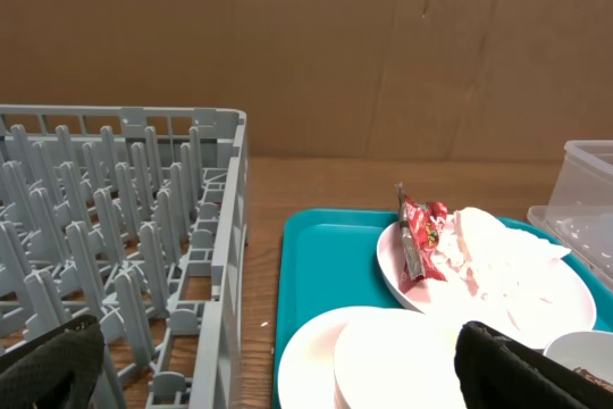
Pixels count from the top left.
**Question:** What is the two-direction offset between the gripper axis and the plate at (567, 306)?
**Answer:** Right: 9.9 inches / down: 5.9 inches.

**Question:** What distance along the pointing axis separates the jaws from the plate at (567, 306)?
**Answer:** ~7.1 inches.

